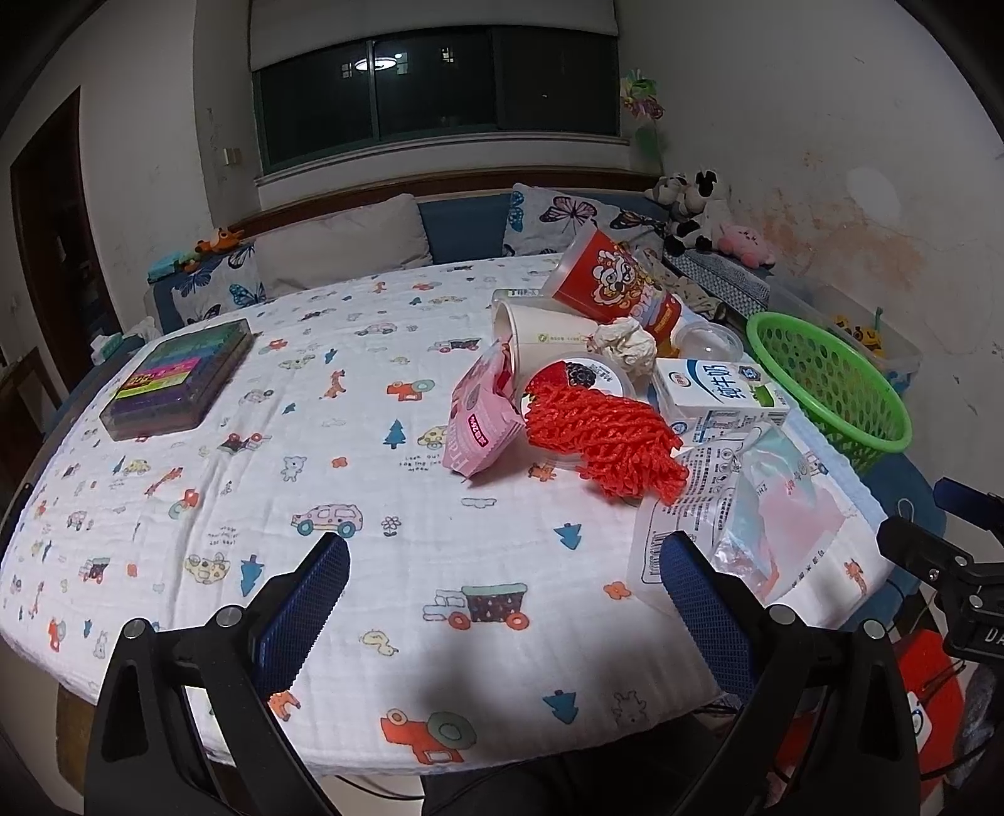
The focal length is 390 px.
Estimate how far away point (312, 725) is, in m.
0.133
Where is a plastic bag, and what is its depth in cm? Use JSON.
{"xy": [741, 534], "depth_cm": 15.2}
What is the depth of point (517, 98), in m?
1.531
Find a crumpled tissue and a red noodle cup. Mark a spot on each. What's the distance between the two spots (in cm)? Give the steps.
Crumpled tissue: at (628, 346), depth ≈ 28.1 cm
Red noodle cup: at (619, 283), depth ≈ 29.0 cm
Gap in the image plane ≈ 5.5 cm
Depth gap = 29.0 - 28.1 = 0.9 cm
Distance = √(gap in the image plane² + depth gap²) = √(5.5² + 0.9²) = 5.6 cm
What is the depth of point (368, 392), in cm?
34.6
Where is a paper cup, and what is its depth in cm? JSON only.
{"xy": [540, 336], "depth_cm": 30.1}
